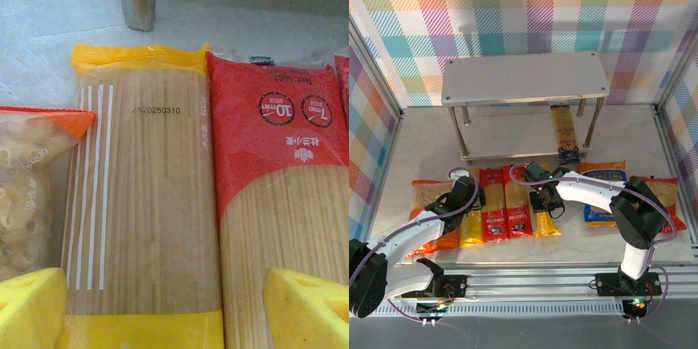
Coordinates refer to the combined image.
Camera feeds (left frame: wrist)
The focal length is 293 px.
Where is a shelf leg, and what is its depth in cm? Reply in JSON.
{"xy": [140, 10], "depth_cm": 19.0}
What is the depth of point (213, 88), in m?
0.17
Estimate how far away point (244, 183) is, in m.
0.15
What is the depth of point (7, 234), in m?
0.13
